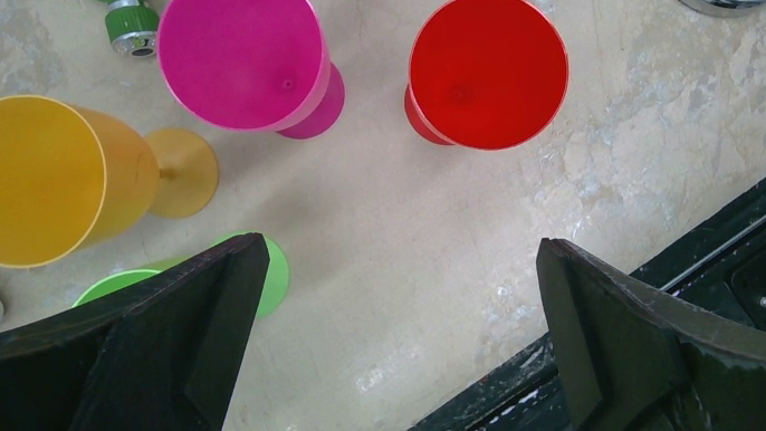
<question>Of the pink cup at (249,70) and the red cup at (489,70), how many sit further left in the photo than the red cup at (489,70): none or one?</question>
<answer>one</answer>
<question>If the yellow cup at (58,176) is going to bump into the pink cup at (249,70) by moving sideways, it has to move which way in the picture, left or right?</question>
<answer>right</answer>
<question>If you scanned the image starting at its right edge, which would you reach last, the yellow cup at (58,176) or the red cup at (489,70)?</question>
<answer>the yellow cup</answer>
